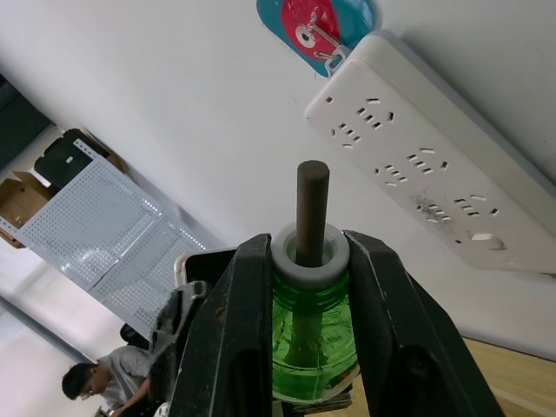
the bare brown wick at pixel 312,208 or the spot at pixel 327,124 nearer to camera the bare brown wick at pixel 312,208
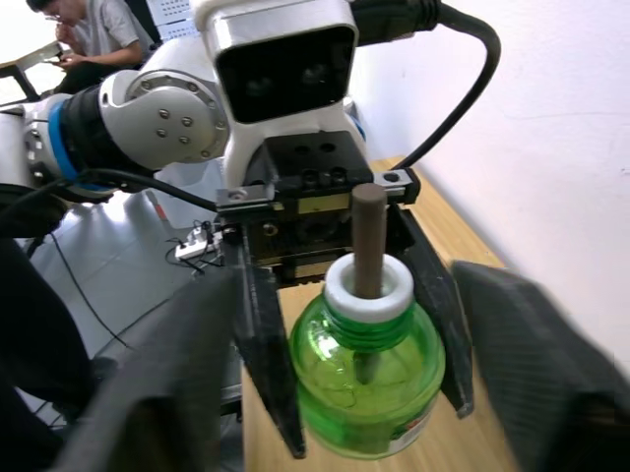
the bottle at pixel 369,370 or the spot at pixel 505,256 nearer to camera the bottle at pixel 369,370
